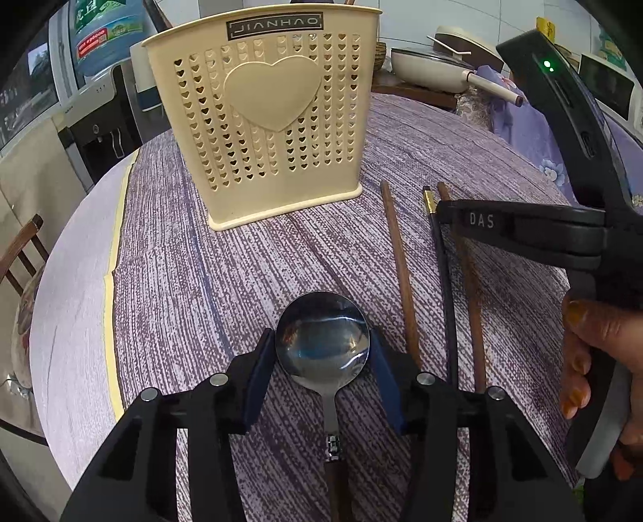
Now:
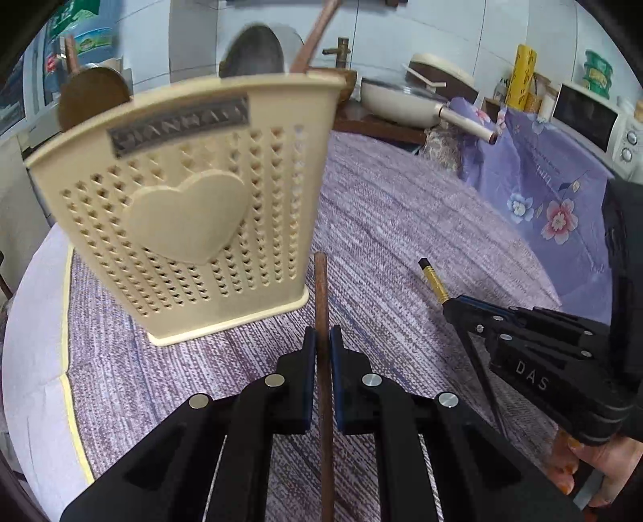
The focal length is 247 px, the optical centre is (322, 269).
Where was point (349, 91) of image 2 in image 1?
[380, 61]
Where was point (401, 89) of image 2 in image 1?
[429, 56]
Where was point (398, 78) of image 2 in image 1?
[425, 49]
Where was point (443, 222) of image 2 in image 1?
[476, 155]
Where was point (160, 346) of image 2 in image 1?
[220, 230]
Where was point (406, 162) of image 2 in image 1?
[439, 116]
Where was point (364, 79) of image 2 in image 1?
[393, 50]
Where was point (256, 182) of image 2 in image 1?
[327, 68]
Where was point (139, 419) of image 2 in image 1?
[187, 294]
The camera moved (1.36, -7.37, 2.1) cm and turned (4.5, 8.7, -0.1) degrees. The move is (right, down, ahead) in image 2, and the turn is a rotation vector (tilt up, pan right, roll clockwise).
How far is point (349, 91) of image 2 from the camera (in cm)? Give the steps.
Same point in image 1: (380, 61)
Lens distortion: too large to triangulate
Depth by eye ≈ 63.3 cm
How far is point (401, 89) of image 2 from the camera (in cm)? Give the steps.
Same point in image 1: (429, 56)
Lens distortion: too large to triangulate
Depth by eye ≈ 52.4 cm
